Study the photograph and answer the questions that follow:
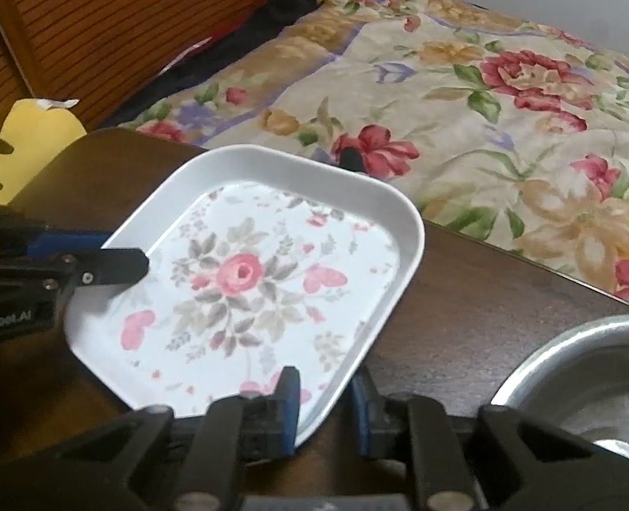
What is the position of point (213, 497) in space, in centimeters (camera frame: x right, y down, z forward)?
(-1.6, 3.6, 5.6)

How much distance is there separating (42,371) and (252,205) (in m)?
0.142

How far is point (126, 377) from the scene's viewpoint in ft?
0.539

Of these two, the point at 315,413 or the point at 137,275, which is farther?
the point at 137,275

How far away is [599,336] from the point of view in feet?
0.388

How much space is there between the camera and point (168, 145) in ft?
0.935

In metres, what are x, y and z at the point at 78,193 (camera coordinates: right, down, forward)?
(-0.169, -0.046, 0.273)

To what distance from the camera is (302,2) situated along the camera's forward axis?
3.069ft

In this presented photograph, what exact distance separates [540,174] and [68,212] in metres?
0.609

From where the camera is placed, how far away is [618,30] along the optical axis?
1.212 meters

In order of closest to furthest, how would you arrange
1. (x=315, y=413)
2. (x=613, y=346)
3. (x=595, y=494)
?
(x=595, y=494), (x=613, y=346), (x=315, y=413)

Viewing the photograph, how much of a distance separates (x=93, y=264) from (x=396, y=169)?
1.700 feet

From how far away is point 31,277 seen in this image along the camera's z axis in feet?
0.466

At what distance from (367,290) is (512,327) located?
0.210ft

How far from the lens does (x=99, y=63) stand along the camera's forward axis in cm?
70.8

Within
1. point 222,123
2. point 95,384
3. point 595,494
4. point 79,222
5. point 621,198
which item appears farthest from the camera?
point 222,123

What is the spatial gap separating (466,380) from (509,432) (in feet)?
0.292

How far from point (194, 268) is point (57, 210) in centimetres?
15.1

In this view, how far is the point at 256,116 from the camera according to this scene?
72.4 centimetres

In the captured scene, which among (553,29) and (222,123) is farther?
(553,29)

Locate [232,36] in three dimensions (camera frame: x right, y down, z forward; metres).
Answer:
(-0.188, -0.499, 0.874)

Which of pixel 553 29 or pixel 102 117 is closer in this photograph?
pixel 102 117

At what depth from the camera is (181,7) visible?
2.653 ft
